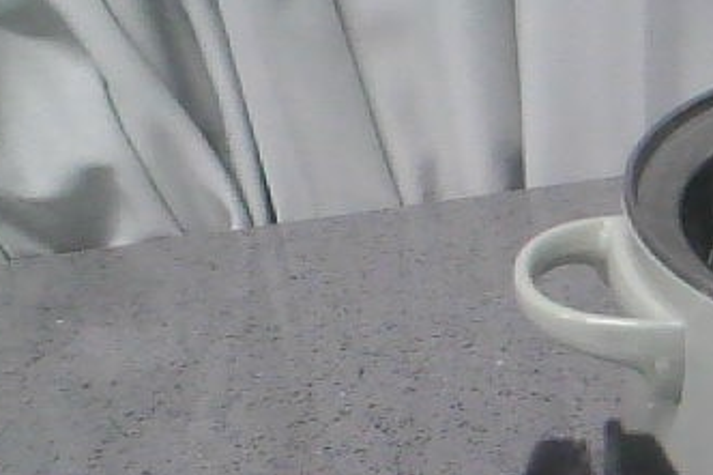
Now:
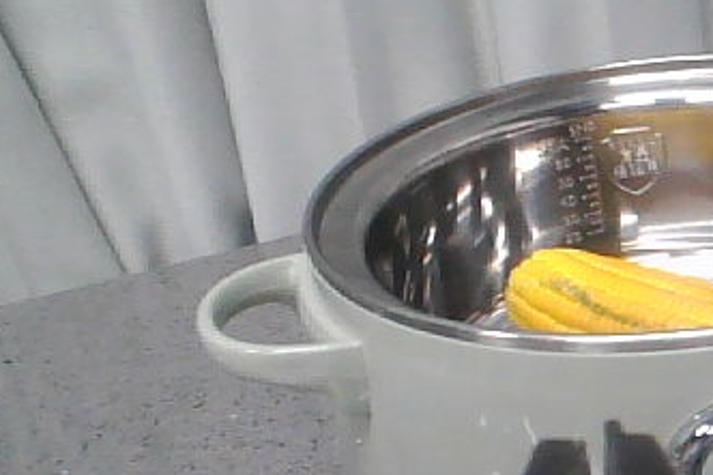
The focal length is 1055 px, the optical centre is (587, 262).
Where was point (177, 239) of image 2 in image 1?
[452, 175]
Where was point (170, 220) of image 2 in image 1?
[448, 157]
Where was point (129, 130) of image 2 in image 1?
[422, 65]
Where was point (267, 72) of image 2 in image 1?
[559, 18]
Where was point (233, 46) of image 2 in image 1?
out of view
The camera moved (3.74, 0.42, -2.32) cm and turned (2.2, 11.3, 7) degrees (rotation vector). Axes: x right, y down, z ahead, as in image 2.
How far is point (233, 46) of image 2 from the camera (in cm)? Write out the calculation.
Match in image 1: out of view, so can't triangulate
Depth by eye ≈ 63.3 cm
